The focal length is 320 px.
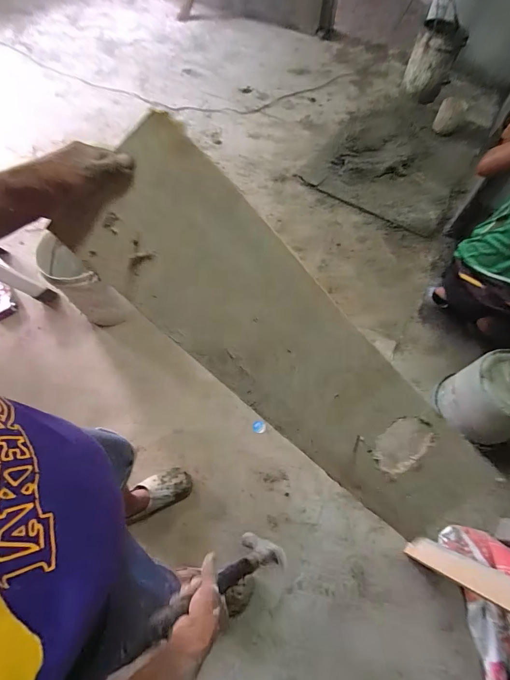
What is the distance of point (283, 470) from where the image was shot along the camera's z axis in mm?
1257

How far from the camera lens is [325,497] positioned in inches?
47.75

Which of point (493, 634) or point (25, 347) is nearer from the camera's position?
point (493, 634)

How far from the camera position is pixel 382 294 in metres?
1.717

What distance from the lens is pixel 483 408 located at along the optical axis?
43.83 inches

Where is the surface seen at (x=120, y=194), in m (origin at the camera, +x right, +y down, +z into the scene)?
(-0.168, -0.182, 0.402)

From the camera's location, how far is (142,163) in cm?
39.9

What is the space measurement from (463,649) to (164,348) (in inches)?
58.82

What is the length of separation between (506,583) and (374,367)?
747mm

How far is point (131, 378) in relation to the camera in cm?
145.1

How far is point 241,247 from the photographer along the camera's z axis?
0.450 m

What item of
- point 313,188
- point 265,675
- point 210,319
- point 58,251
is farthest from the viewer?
point 313,188

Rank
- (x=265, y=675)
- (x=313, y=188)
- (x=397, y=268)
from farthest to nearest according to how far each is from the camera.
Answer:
(x=313, y=188)
(x=397, y=268)
(x=265, y=675)

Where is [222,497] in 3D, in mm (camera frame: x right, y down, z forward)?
(-123, 595, 1220)

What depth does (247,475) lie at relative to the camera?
125.9 cm

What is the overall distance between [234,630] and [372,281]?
1.622 meters

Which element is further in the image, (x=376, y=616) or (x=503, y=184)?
(x=503, y=184)

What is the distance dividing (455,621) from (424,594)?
10.5 cm

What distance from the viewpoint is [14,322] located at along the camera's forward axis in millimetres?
1543

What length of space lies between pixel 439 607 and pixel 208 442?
95.5 centimetres

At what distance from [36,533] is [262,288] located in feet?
1.199

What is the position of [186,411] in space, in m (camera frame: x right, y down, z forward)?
(-0.290, 0.304, 1.366)

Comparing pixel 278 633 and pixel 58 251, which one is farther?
pixel 58 251
